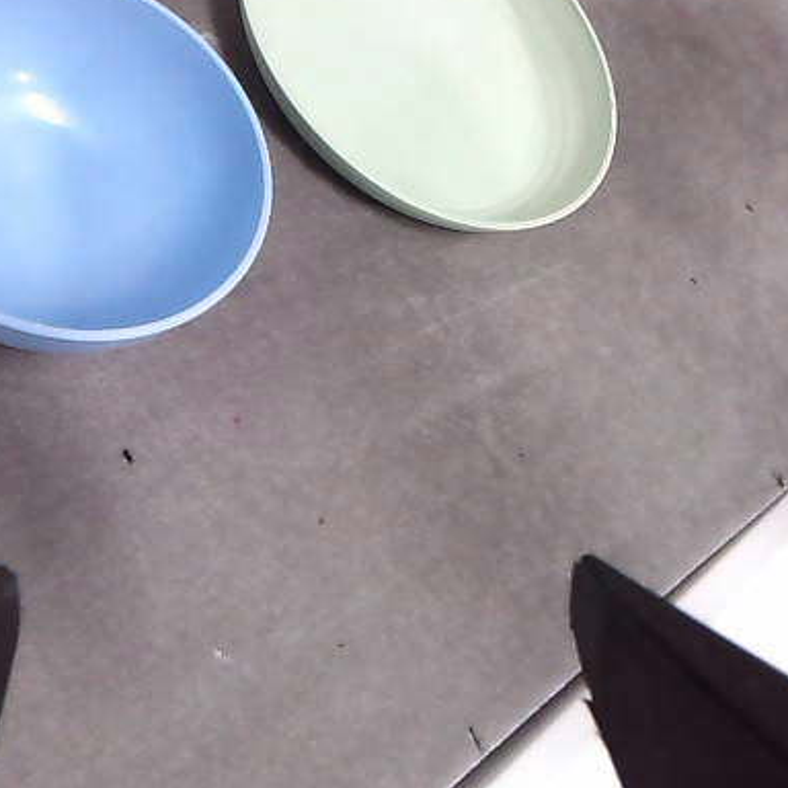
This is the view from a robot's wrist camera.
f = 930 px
the green plate at (427,50) offset from fingertips ... Right 6.1 cm, up 5.5 cm and forward 37.1 cm
the blue bowl at (48,159) range from camera ... 33.5 cm
the blue bowl at (48,159) in-plane fingertip correction ... Left 9.1 cm and up 2.3 cm
